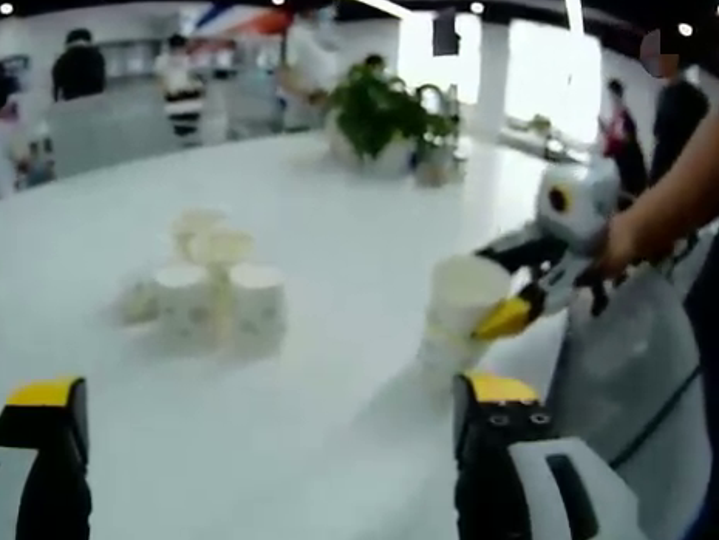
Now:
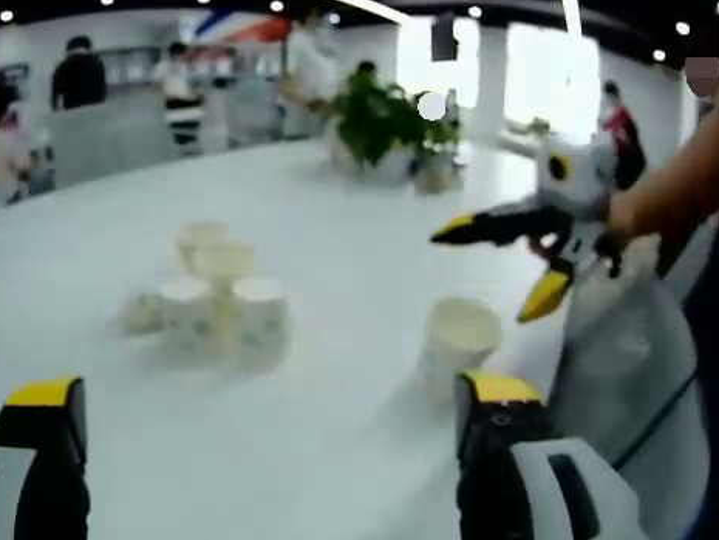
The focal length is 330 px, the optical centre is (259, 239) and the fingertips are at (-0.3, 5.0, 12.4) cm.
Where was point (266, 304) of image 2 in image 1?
[263, 292]
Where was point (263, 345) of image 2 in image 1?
[260, 333]
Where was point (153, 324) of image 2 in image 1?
[149, 311]
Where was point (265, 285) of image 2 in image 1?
[262, 272]
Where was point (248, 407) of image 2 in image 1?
[244, 396]
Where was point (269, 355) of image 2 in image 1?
[266, 342]
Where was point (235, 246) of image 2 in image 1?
[233, 233]
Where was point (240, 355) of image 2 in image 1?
[236, 342]
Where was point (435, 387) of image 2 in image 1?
[434, 377]
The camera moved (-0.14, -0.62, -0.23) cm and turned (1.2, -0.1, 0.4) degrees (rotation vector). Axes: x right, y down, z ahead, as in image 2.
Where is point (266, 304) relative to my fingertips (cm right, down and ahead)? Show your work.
In image 1: (263, 292)
Lens distortion: small
Corrected for the turn = (263, 292) rotated by (-1.2, 0.1, -0.4) degrees = (264, 299)
Shift in y = 299 - 304 = -5 px, too small to triangulate
Depth by eye: about 28.9 cm
Right of the camera = (x - centre x) * depth / focal length = (266 - 259) * 28.9 / 330 = 0.6 cm
Down from the camera = (y - centre y) * depth / focal length = (304 - 239) * 28.9 / 330 = 5.7 cm
Offset = (right, down, depth) - fingertips = (0.6, 5.7, 28.9) - (-0.3, 5.0, 12.4) = (0.9, 0.7, 16.5) cm
If I closed now, would that point be between the fingertips? no
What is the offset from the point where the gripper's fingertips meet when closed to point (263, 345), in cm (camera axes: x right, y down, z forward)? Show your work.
In image 1: (260, 333)
Lens distortion: small
Corrected for the turn = (260, 333) rotated by (-1.2, 0.1, -0.4) degrees = (261, 341)
Shift in y = 341 - 345 = -4 px, too small to triangulate
Depth by eye: about 30.5 cm
Right of the camera: about 0.4 cm
Down from the camera: about 10.2 cm
Offset = (right, down, depth) - fingertips = (0.4, 10.2, 30.5) - (-0.3, 5.0, 12.4) = (0.7, 5.2, 18.1) cm
If I closed now, would that point be between the fingertips? no
